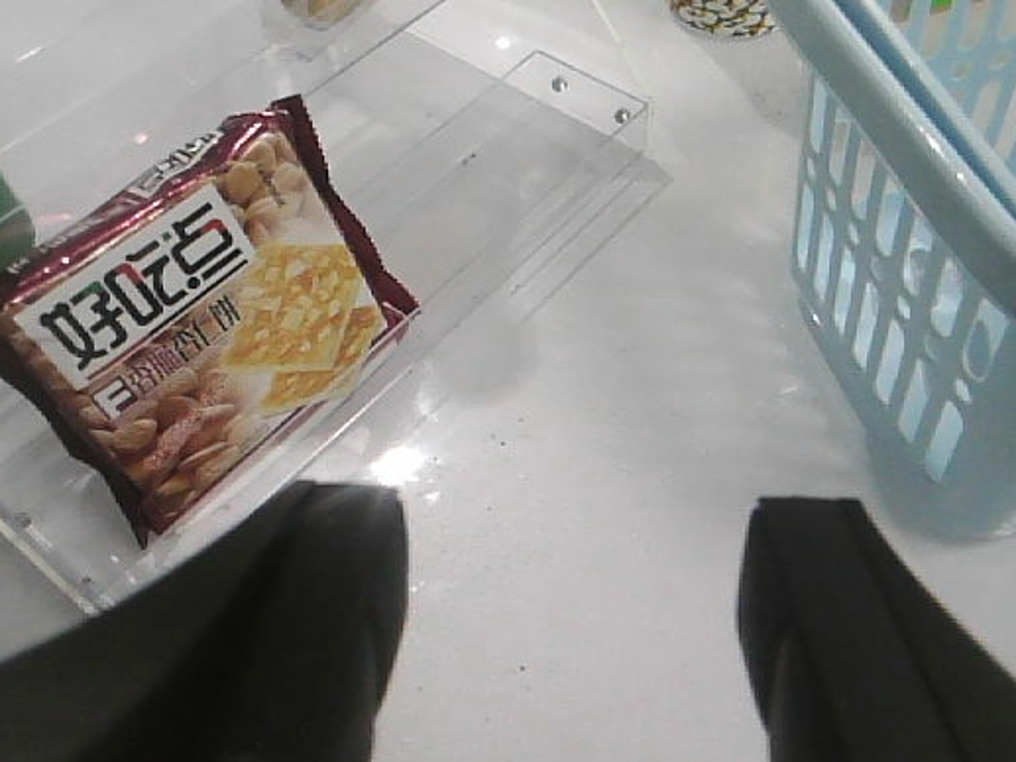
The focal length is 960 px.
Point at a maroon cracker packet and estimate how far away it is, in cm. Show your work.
Location: (223, 299)
Edge pixels: (52, 423), (349, 211)
Span in the image = √((349 - 52)² + (423 - 211)²) = 365 px
True span ≈ 13.7 cm
Depth = focal length · true span / span in the image = 960 · 13.7 / 365 = 36.0 cm
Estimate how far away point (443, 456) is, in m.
0.418
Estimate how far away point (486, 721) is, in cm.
35.2
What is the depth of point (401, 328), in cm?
44.3
